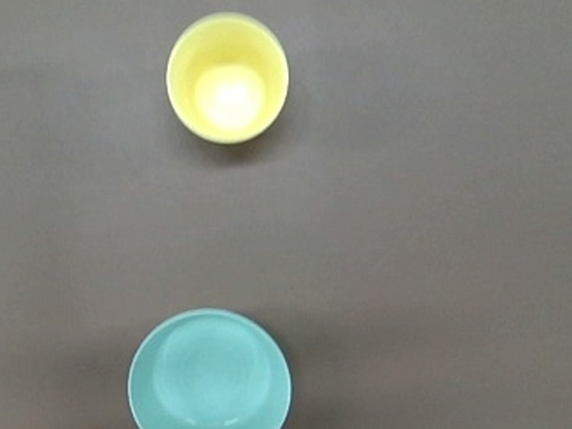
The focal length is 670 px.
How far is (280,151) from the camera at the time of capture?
0.52 m

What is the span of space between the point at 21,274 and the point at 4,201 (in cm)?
5.7

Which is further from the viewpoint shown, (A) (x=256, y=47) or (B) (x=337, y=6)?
(B) (x=337, y=6)

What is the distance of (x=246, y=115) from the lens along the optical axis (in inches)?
19.92

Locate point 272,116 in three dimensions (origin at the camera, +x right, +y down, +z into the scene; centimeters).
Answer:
(-1.0, -6.3, 44.9)

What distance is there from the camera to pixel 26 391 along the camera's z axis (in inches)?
20.31

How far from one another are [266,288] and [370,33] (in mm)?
204

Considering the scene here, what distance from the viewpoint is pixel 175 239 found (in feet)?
1.70

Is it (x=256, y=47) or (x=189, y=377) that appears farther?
(x=189, y=377)

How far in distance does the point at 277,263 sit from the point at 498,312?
0.18m

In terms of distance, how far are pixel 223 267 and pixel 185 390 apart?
0.342ft

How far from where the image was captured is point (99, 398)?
1.709ft

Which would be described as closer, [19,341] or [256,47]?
[256,47]

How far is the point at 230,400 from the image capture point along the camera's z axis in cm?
52.6

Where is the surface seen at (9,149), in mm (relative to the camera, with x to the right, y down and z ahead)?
(-210, -49, 503)

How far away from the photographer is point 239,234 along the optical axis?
0.52 meters

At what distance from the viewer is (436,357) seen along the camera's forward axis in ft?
1.76

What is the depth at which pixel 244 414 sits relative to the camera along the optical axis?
526mm

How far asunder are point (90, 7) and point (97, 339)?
25.0 cm

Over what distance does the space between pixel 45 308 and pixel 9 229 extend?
68 mm

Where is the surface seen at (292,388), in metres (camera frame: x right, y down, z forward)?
(0.006, 0.140, 0.531)
